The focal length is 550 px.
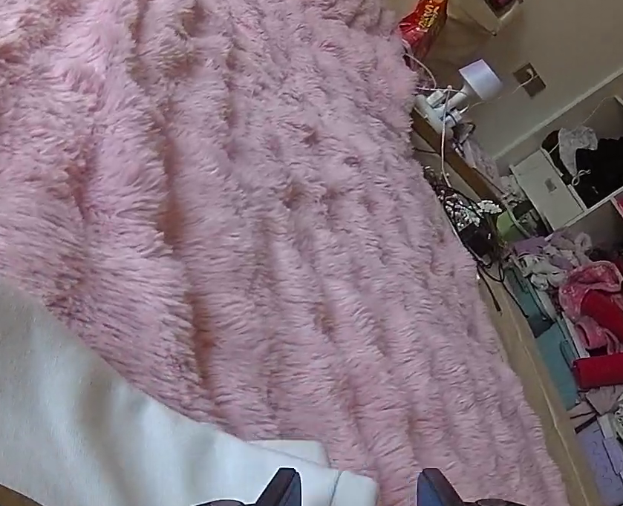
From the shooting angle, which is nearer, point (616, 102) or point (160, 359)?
point (160, 359)

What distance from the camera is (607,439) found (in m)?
1.549

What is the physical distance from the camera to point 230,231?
1.178ft

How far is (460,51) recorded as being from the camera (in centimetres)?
174.7

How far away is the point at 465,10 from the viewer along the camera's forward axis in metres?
1.639

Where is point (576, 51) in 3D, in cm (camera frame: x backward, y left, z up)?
(-209.0, -109.9, 91.4)

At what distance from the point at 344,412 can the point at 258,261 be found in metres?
0.113

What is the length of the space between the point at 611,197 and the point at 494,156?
0.606m

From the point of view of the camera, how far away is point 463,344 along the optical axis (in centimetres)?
53.8

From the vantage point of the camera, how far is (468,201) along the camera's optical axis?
45.94 inches

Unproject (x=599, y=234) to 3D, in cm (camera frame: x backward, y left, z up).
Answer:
(-208.9, -118.4, 11.1)

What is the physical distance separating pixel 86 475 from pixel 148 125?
252 mm

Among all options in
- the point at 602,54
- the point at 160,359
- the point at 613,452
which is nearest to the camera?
the point at 160,359

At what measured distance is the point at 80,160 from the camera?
289 millimetres

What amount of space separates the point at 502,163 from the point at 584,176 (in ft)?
1.313

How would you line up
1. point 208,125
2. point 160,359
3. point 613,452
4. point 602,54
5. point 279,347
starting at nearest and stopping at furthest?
1. point 160,359
2. point 279,347
3. point 208,125
4. point 613,452
5. point 602,54

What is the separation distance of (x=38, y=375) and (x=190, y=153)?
0.782 ft

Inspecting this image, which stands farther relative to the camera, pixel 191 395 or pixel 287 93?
pixel 287 93

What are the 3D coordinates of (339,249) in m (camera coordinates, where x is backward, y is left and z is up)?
(-0.469, -0.024, 0.003)

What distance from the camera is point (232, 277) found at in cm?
32.9

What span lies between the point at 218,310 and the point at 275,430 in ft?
0.240

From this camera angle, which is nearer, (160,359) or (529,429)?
(160,359)

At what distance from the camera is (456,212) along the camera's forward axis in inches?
43.71
